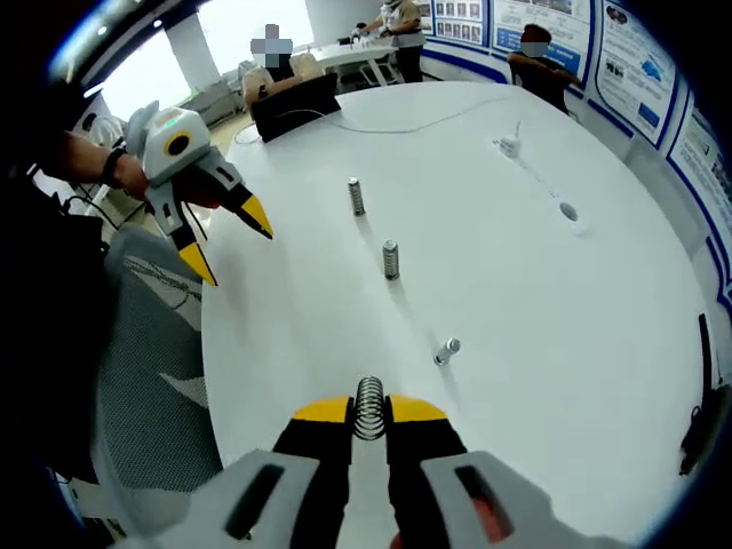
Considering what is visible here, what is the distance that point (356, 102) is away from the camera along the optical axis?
54.5 cm

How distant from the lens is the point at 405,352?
0.230 meters

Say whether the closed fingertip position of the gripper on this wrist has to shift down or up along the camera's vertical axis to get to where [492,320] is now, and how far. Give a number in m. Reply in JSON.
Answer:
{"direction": "up", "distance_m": 0.022}

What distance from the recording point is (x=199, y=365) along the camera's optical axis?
273 mm

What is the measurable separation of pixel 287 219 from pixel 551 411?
42.6 centimetres

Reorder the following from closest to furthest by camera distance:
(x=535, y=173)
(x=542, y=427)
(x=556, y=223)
(x=542, y=427), (x=556, y=223), (x=535, y=173)

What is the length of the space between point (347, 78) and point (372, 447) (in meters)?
2.549

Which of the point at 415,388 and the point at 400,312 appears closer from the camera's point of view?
the point at 415,388

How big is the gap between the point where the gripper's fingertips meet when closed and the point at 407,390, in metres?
0.101

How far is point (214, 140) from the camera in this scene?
2.492 metres

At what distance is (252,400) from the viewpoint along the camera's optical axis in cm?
22.0

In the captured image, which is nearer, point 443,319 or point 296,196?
point 443,319

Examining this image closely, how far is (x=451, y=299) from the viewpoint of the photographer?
0.822ft

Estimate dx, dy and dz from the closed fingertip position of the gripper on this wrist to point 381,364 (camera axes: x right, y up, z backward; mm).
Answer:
(7, -18, -102)

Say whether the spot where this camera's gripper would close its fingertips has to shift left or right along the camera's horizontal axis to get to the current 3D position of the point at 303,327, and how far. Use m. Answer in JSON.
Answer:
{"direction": "left", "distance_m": 0.077}

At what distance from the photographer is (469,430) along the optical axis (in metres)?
0.185

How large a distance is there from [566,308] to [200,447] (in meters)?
0.489

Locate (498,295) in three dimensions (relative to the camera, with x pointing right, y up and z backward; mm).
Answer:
(144, -14, -244)

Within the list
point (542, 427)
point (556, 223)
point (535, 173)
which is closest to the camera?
point (542, 427)

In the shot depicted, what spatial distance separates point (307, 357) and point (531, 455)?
26.5 cm

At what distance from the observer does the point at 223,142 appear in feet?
7.699

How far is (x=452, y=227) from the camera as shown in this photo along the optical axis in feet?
0.968

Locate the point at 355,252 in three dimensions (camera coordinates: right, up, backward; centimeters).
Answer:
(-1.9, 3.8, -29.3)

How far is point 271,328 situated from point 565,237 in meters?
0.424

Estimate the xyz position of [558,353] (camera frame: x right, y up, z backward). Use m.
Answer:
(0.212, -0.079, -0.201)

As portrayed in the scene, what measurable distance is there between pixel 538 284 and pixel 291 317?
11.75 inches

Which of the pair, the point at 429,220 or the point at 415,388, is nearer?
the point at 415,388
